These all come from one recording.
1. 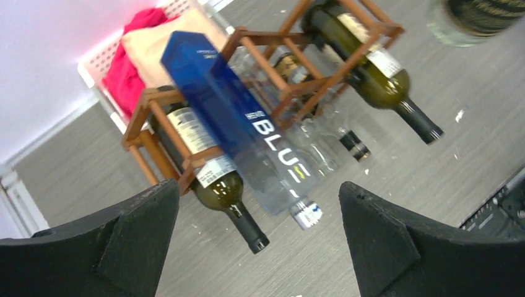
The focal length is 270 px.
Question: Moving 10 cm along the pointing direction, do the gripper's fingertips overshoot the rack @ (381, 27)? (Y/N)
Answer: N

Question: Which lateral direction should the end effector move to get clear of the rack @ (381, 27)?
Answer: left

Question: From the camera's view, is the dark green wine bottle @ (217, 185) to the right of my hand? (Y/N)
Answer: N

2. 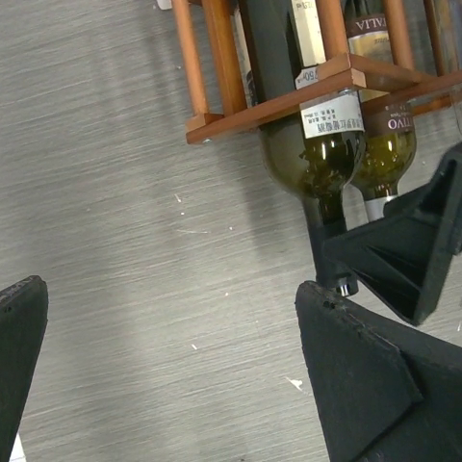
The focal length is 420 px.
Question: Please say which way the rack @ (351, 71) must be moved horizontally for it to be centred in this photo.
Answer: left

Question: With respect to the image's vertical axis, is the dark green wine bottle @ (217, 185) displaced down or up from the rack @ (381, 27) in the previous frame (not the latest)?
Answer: down

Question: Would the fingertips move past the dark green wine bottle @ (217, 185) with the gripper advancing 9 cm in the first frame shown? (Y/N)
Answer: N

